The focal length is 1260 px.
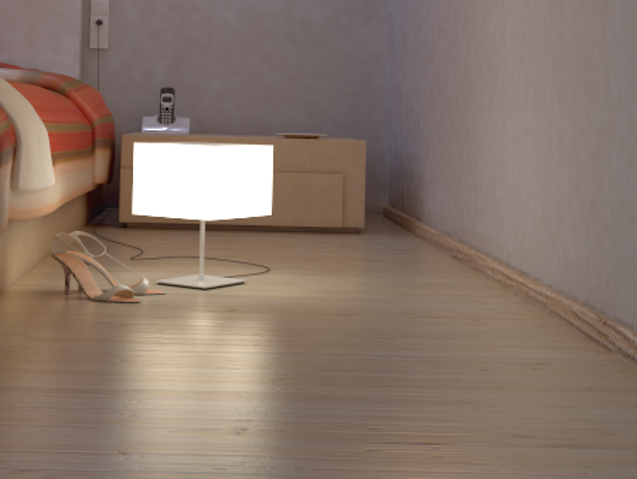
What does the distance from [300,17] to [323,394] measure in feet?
11.9

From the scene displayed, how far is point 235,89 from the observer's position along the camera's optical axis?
17.4 ft

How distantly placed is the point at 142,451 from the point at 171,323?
3.01 ft

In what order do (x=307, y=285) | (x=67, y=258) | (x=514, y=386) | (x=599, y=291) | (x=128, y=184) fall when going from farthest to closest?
(x=128, y=184) > (x=307, y=285) > (x=67, y=258) > (x=599, y=291) > (x=514, y=386)

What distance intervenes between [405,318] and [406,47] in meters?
2.46

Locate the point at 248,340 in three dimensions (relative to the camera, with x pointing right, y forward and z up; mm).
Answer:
(-126, 2253, -178)

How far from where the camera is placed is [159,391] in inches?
71.4

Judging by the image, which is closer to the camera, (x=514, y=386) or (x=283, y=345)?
(x=514, y=386)

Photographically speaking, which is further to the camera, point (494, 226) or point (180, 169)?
point (494, 226)

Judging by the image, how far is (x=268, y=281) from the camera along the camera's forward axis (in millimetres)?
3080

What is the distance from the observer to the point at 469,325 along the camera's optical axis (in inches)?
99.1

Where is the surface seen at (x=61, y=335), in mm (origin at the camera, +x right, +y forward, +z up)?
(-458, 2236, -171)

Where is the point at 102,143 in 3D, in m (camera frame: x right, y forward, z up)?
(-0.73, 4.20, 0.32)

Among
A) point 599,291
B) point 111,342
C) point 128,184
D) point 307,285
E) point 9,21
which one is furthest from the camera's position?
point 9,21

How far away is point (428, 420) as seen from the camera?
1710mm

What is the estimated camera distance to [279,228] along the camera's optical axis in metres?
4.45

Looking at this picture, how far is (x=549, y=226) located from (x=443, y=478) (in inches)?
55.6

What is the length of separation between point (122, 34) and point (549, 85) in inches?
112

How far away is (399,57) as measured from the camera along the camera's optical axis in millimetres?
5042

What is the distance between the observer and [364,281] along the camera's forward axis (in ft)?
10.3

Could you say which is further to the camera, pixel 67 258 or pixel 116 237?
pixel 116 237

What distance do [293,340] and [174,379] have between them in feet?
1.32

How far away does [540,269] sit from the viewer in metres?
2.86
